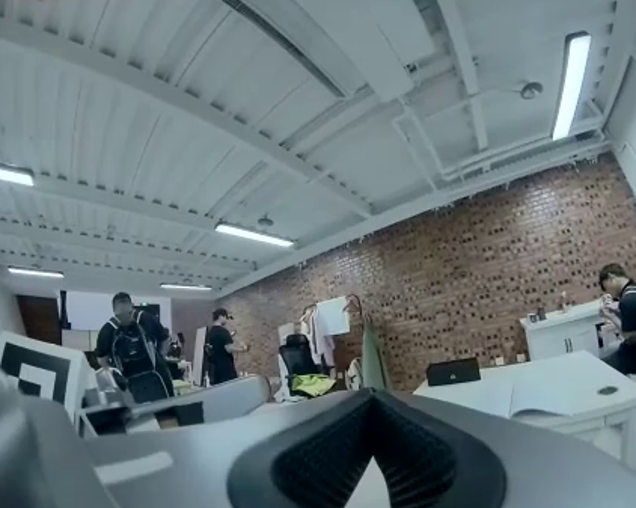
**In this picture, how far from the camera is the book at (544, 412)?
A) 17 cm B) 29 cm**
B)

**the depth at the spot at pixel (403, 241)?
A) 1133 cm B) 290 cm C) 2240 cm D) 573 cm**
B)

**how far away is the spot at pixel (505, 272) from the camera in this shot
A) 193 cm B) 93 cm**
A)

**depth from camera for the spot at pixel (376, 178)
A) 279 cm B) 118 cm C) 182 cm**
A)

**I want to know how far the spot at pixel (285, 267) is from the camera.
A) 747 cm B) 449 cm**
B)

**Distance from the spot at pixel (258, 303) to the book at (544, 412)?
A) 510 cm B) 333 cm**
A)

